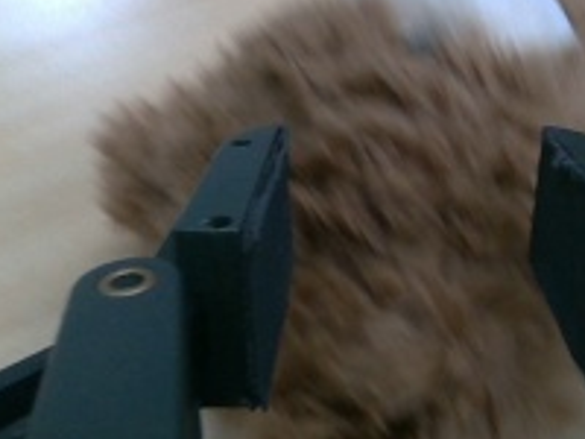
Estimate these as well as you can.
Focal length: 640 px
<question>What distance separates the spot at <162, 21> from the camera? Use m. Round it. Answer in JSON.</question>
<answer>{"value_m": 0.29}</answer>
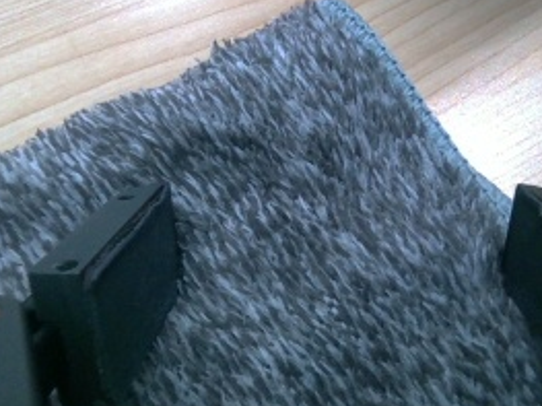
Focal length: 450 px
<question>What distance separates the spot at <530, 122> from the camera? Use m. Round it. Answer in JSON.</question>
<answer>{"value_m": 0.12}</answer>
